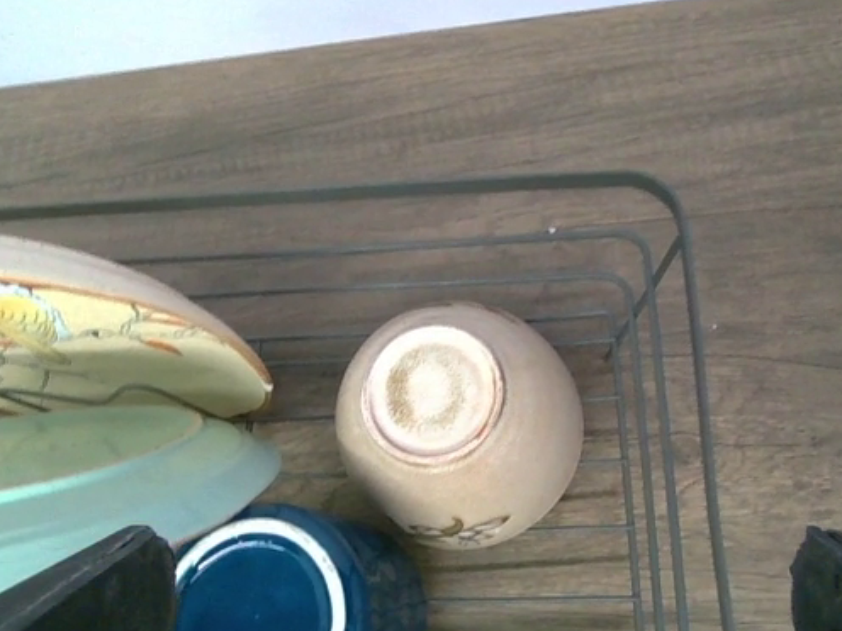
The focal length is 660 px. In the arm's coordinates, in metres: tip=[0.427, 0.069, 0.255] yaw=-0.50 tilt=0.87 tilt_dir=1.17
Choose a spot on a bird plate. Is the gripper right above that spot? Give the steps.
Bird plate: pixel (67, 331)
Spot straight below the gripper: (540, 610)
Error right in the image ~ -0.194 m
Error up in the image ~ 0.106 m
Image right, in the arm's axes = (cos(yaw), sin(yaw)) = (cos(-0.50), sin(-0.50)) = (0.878, -0.479)
Image up, in the arm's axes = (-sin(yaw), cos(yaw)) = (0.479, 0.878)
Move = error right * image right + error up * image up = -0.194 * (0.878, -0.479) + 0.106 * (0.479, 0.878) = (-0.120, 0.186) m
Goal = tip + move = (0.427, 0.069) + (-0.120, 0.186) = (0.307, 0.255) m
Distance to move = sqrt((-0.120)**2 + 0.186**2) = 0.221 m
Lined up (within 0.02 m)? 0.221 >= 0.02, so no
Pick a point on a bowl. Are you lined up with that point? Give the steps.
Bowl: pixel (459, 414)
Spot straight below the gripper: (540, 610)
Error right in the image ~ -0.027 m
Error up in the image ~ 0.070 m
Image right, in the arm's axes = (cos(yaw), sin(yaw)) = (cos(-0.50), sin(-0.50)) = (0.878, -0.479)
Image up, in the arm's axes = (-sin(yaw), cos(yaw)) = (0.479, 0.878)
Move = error right * image right + error up * image up = -0.027 * (0.878, -0.479) + 0.070 * (0.479, 0.878) = (0.010, 0.074) m
Goal = tip + move = (0.427, 0.069) + (0.010, 0.074) = (0.437, 0.143) m
Distance to move = sqrt(0.010**2 + 0.074**2) = 0.075 m
Lined up (within 0.02 m)? 0.075 >= 0.02, so no
